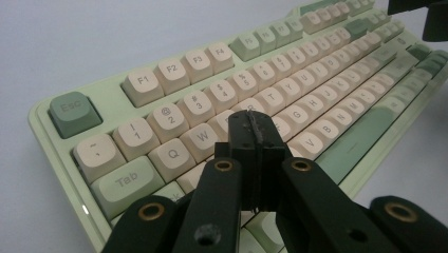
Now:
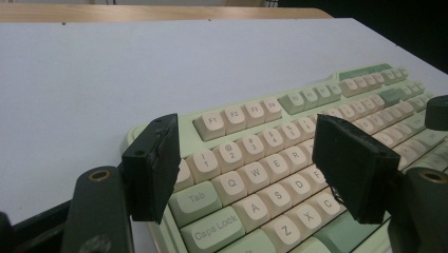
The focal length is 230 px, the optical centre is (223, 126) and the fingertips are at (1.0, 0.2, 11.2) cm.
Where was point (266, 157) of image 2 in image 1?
[217, 115]
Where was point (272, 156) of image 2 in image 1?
[223, 113]
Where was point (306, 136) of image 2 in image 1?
[264, 84]
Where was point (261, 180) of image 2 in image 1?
[210, 144]
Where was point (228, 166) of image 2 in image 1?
[168, 133]
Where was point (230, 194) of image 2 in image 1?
[172, 168]
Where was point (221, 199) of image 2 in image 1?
[161, 176]
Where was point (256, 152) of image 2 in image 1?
[202, 111]
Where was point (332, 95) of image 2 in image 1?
[292, 33]
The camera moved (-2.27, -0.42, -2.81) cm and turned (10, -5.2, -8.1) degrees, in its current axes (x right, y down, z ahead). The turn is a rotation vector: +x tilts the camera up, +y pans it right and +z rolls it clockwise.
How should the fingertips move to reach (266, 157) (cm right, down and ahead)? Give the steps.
Same point in image 1: (217, 115)
Lens distortion: small
With the camera's turn undone = (217, 115) rotated by (-10, 5.2, 8.1) degrees = (237, 156)
Disparity in x = 237 - 266 = -29 px
Pixels from centre = 237 - 223 = 14 px
Depth = (focal length * move right - pixels from centre * move ahead) / disparity = (230 * (-2.27) - 14 * (-2.81)) / (-29) = (-522.1 - (-39.34)) / (-29) = -482.76 / (-29) = 16.6 cm
Right of the camera = (x - centre x) * depth / focal length = (266 - 223) * 16.6 / 230 = 3.1 cm
Down from the camera = (y - centre y) * depth / focal length = (157 - 126) * 16.6 / 230 = 2.2 cm
From the fingertips = (right, down, depth) - fingertips = (3.1, 2.2, 16.6) - (1.0, 0.2, 11.2) = (2.1, 2.0, 5.4) cm
Would closing now pinch that exact spot? no
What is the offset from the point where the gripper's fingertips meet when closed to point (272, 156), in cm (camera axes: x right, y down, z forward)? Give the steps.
Same point in image 1: (223, 113)
Lens distortion: small
With the camera's turn undone = (223, 113) rotated by (-10, 5.2, 8.1) degrees = (243, 155)
Disparity in x = 243 - 272 = -29 px
Pixels from centre = 243 - 223 = 20 px
Depth = (focal length * move right - pixels from centre * move ahead) / disparity = (230 * (-2.27) - 20 * (-2.81)) / (-29) = (-522.1 - (-56.2)) / (-29) = -465.9 / (-29) = 16.1 cm
Right of the camera = (x - centre x) * depth / focal length = (272 - 223) * 16.1 / 230 = 3.4 cm
Down from the camera = (y - centre y) * depth / focal length = (156 - 126) * 16.1 / 230 = 2.1 cm
From the fingertips = (right, down, depth) - fingertips = (3.4, 2.1, 16.1) - (1.0, 0.2, 11.2) = (2.4, 1.9, 4.9) cm
Would closing now pinch that exact spot? no
